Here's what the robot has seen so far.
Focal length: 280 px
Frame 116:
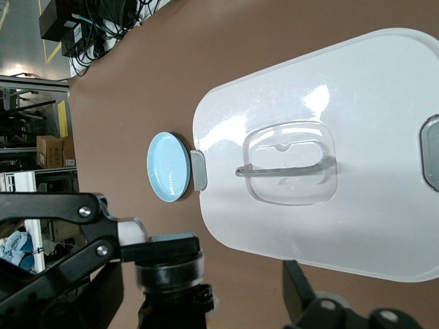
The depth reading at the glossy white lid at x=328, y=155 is 30 cm.
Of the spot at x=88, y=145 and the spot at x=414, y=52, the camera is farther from the spot at x=88, y=145.
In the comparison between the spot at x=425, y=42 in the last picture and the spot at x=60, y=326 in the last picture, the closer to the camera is the spot at x=60, y=326 in the last picture.
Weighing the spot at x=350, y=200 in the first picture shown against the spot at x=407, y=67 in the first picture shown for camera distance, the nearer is the spot at x=407, y=67 in the first picture shown.
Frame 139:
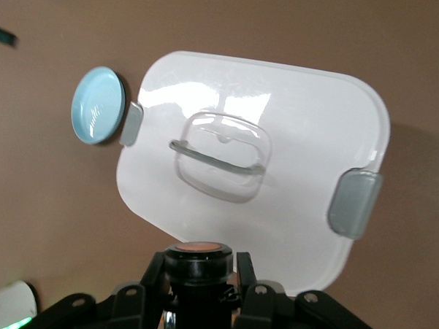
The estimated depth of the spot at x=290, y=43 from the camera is 46 cm.
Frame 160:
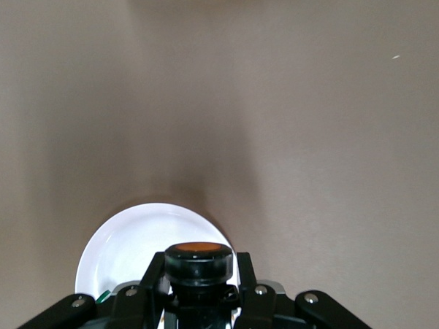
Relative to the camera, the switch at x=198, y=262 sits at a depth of 12 cm.
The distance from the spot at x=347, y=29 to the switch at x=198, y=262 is 31 cm.
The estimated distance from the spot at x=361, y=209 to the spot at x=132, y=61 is 31 cm.
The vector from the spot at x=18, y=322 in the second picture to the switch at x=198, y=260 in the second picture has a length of 84 cm.
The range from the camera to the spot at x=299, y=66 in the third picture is 31 cm.
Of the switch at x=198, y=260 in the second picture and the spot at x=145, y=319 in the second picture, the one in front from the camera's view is the spot at x=145, y=319 in the second picture.
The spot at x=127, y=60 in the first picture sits 88 cm from the camera.
